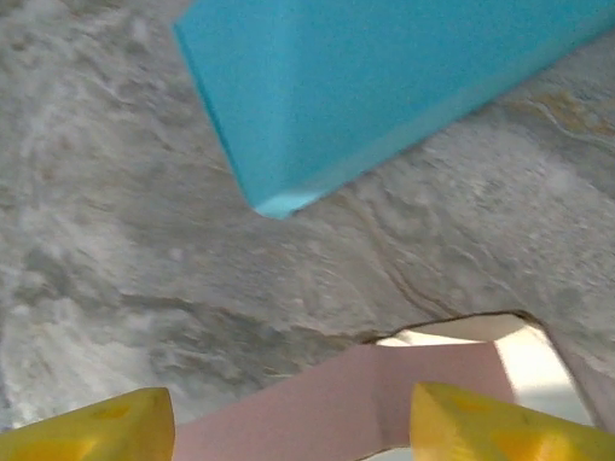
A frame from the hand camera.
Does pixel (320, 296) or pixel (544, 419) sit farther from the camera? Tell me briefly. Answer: Probably pixel (320, 296).
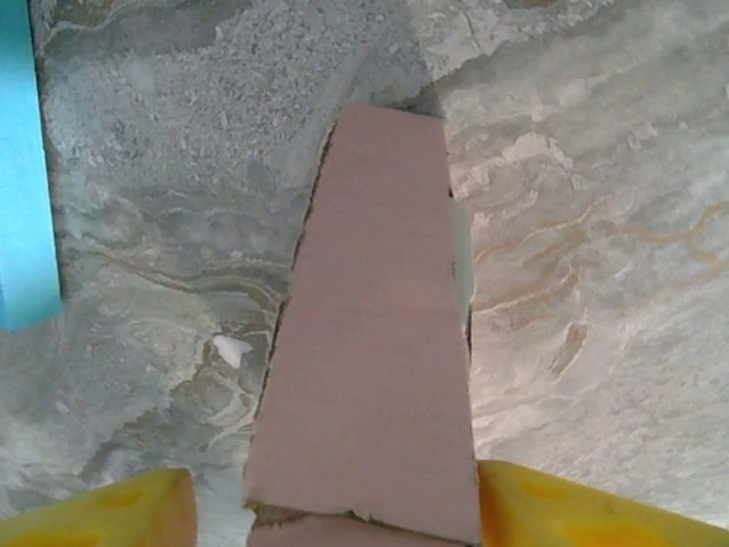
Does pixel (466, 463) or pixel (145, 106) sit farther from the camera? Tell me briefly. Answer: Probably pixel (145, 106).
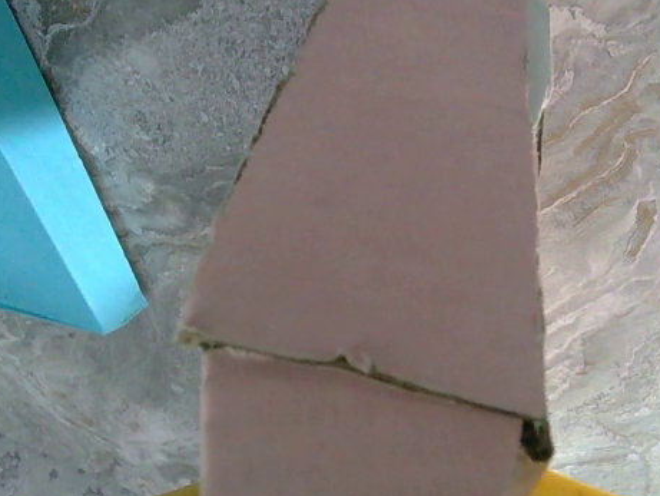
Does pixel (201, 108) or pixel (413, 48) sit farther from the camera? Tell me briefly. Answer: Probably pixel (201, 108).
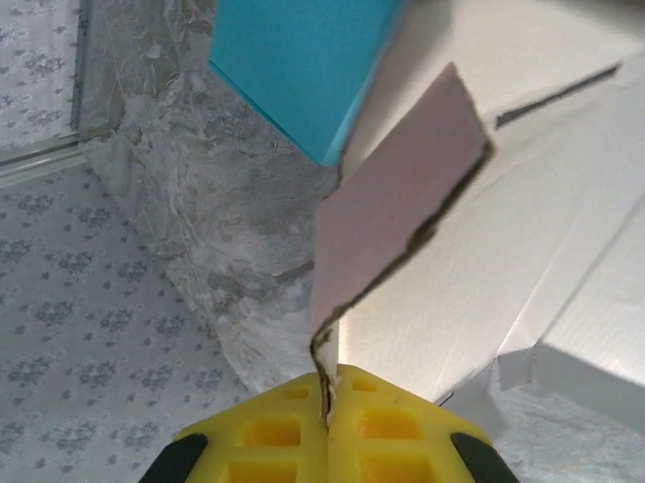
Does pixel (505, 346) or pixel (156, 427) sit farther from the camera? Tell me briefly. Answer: Probably pixel (156, 427).
